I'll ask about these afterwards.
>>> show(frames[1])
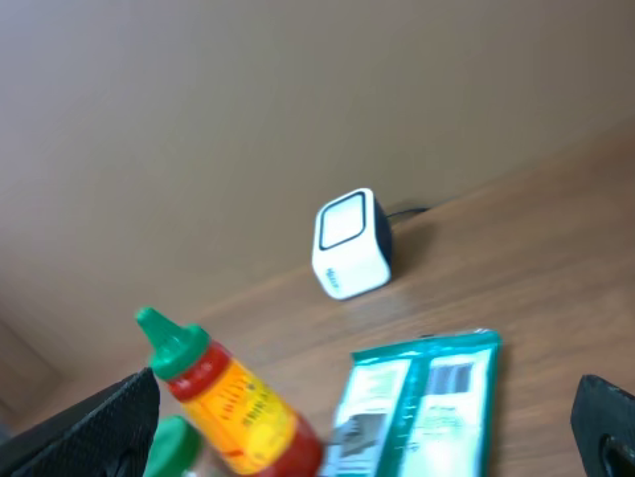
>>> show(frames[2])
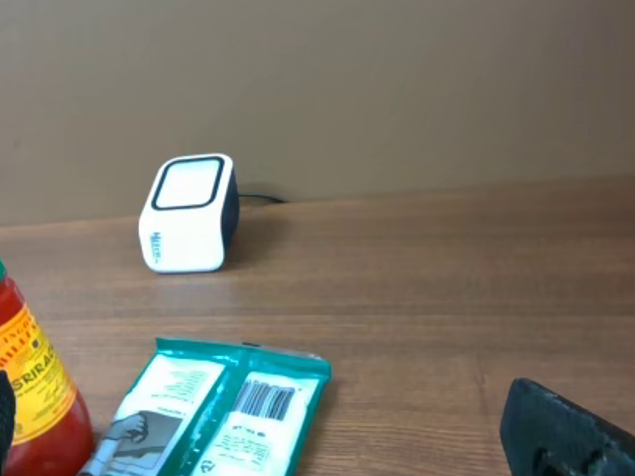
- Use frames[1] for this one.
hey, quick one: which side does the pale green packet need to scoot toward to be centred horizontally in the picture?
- Left
